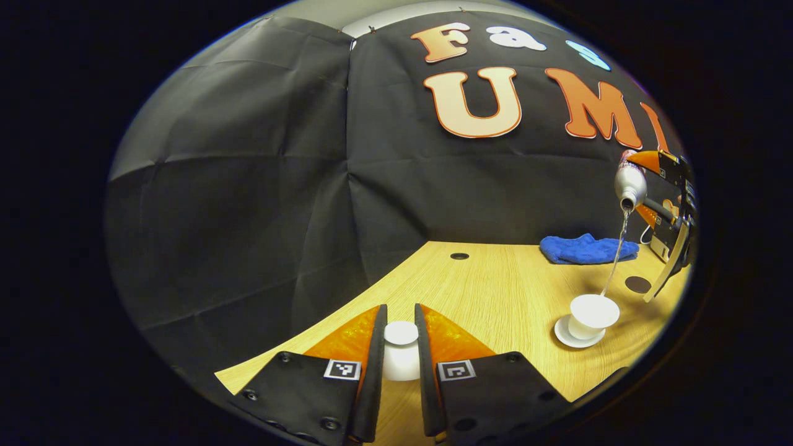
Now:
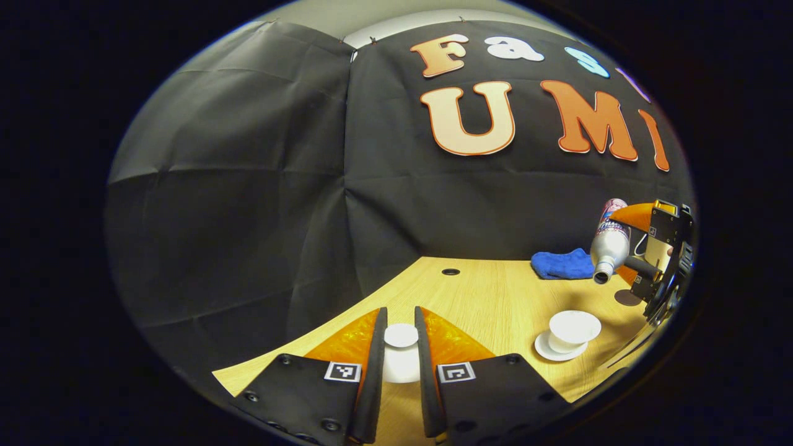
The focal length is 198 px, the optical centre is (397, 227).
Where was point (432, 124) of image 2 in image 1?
[437, 108]
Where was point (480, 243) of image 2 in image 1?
[488, 227]
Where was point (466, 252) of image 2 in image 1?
[475, 235]
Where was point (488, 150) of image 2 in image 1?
[495, 133]
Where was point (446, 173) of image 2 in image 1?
[453, 156]
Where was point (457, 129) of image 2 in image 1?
[462, 112]
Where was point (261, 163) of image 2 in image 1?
[261, 149]
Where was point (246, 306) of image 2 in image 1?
[248, 298]
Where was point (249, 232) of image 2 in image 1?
[249, 220]
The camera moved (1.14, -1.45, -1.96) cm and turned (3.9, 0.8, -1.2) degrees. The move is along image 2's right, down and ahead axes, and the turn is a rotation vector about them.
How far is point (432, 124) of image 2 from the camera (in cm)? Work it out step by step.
In image 1: (437, 108)
Lens distortion: too large to triangulate
Depth ≈ 62.5 cm
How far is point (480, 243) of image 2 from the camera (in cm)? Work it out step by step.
In image 1: (488, 227)
Lens distortion: small
Without the rotation = (488, 227) rotated by (-3.9, -0.8, 1.2) degrees = (485, 242)
Parallax in x = 485 - 480 = 5 px, too small to triangulate
Depth ≈ 64.3 cm
